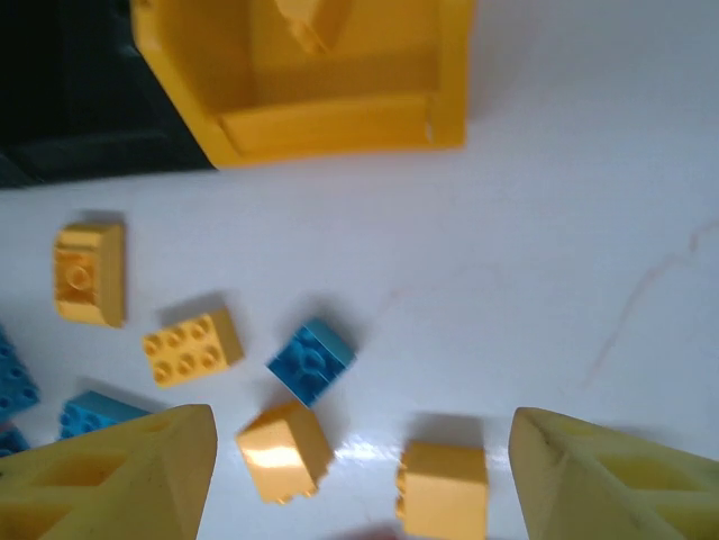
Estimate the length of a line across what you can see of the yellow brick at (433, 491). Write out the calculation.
Actual size ≈ 4.1 cm
Edges: (399, 491), (488, 491)
Size in the image = 488 - 399 = 89 px
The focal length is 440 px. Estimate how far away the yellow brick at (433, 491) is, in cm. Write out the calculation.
Distance = focal length × actual size / size in the image = 440 × 4.1 / 89 = 20.3 cm
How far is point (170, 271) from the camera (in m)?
0.262
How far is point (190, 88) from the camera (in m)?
0.181
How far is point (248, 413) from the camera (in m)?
0.259
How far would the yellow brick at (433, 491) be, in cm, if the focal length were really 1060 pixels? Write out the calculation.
Distance = focal length × actual size / size in the image = 1060 × 4.1 / 89 = 48.8 cm
